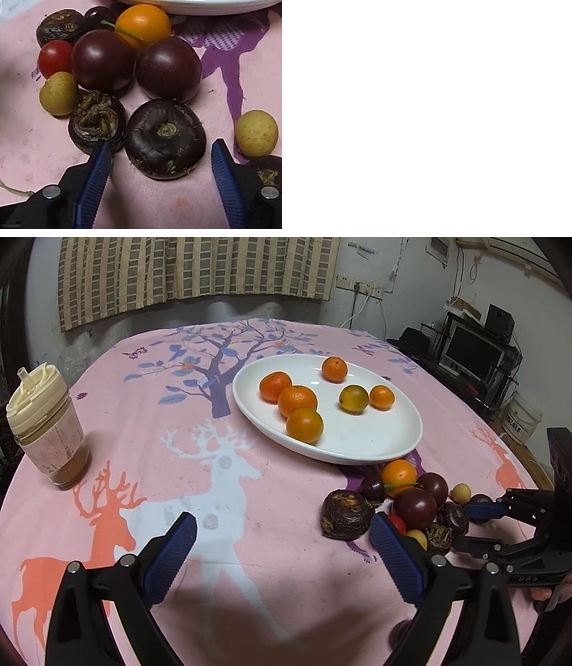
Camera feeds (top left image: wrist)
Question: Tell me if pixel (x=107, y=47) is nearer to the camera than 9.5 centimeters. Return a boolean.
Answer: false

